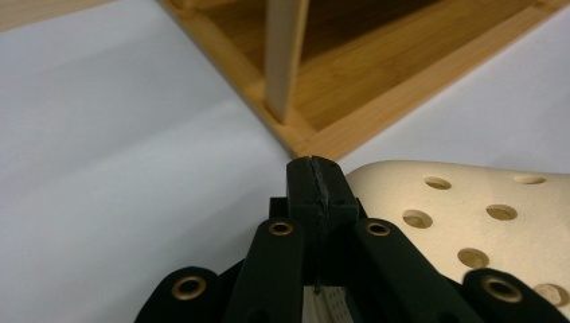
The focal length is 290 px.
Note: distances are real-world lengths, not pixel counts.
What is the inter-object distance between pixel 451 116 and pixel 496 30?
0.385 ft

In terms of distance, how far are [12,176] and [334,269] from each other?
0.184 metres

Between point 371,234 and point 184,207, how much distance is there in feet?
0.384

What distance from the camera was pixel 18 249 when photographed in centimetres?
14.2

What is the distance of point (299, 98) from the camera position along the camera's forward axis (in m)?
0.197

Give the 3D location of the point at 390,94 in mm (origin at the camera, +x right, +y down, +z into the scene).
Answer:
(73, -46, 202)

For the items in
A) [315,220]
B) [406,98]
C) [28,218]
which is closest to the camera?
[315,220]

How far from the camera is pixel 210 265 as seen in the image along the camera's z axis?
0.146 meters

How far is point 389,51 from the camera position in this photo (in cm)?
23.1

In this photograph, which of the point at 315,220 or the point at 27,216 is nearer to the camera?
the point at 315,220

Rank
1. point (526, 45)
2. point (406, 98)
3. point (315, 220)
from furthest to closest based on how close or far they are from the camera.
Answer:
point (526, 45) → point (406, 98) → point (315, 220)

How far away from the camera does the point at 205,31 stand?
0.716 feet

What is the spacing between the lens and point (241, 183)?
6.64 inches

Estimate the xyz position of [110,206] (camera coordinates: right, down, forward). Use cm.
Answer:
(-9.4, 2.4, 15.6)

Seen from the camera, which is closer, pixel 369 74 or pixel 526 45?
pixel 369 74

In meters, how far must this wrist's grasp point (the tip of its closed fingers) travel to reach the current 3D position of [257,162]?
0.068

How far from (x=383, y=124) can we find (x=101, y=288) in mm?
179

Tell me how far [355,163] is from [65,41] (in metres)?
0.227

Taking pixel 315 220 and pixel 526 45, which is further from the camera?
pixel 526 45

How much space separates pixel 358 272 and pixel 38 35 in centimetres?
27.4

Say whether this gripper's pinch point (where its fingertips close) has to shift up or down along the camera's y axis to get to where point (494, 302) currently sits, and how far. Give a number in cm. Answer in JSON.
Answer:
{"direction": "down", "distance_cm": 1.8}

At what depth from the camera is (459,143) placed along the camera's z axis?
20.0 centimetres

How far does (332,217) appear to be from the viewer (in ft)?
0.254

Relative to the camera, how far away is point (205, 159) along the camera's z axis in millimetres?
175

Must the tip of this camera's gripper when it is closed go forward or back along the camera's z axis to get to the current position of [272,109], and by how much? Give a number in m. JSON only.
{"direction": "forward", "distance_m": 0.064}

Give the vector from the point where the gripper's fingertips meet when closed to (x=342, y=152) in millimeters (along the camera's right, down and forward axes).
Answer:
(24, -13, 60)

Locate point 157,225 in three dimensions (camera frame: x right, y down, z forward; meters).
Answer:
(-0.067, 0.034, 0.153)
